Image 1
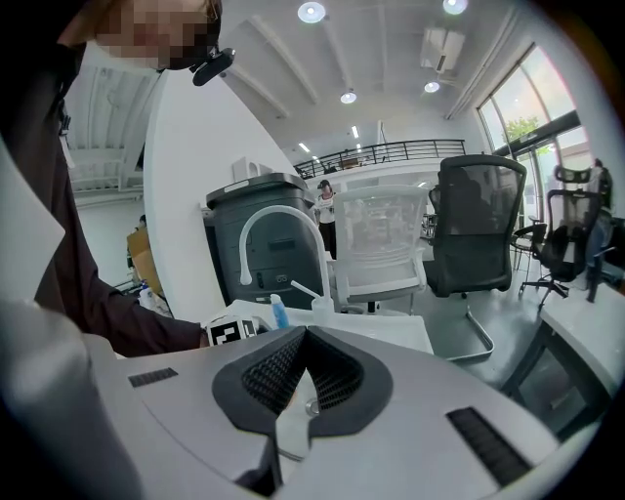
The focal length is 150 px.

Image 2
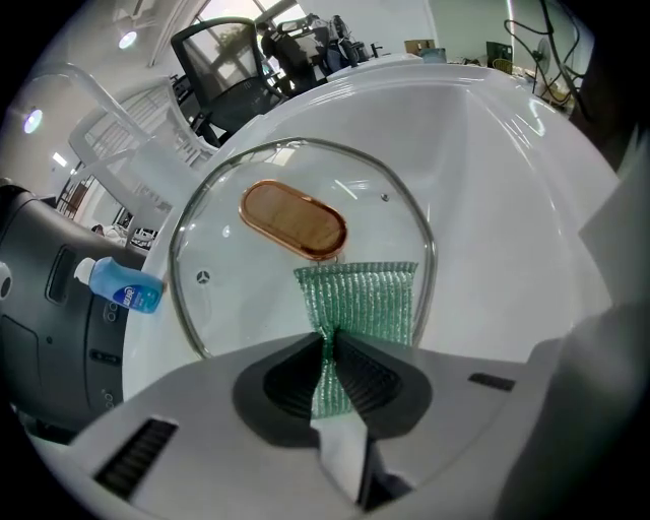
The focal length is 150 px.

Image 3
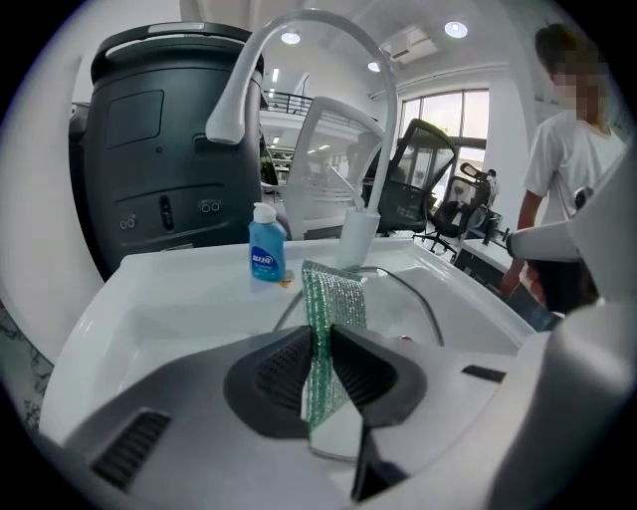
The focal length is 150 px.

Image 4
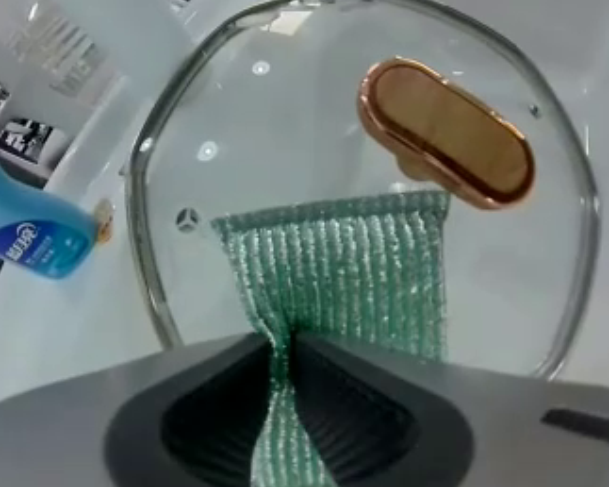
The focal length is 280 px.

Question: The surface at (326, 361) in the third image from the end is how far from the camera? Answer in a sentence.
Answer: From the lens, the surface at (326, 361) in the third image from the end is about 10 cm away.

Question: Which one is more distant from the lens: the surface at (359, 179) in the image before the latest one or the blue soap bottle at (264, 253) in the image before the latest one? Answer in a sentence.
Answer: Comparing how far the surface at (359, 179) in the image before the latest one and the blue soap bottle at (264, 253) in the image before the latest one are from the camera, the farther is the surface at (359, 179) in the image before the latest one.

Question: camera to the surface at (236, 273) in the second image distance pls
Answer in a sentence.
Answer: The surface at (236, 273) in the second image lies at roughly 16 cm from the camera.

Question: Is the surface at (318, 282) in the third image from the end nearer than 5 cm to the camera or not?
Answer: nope

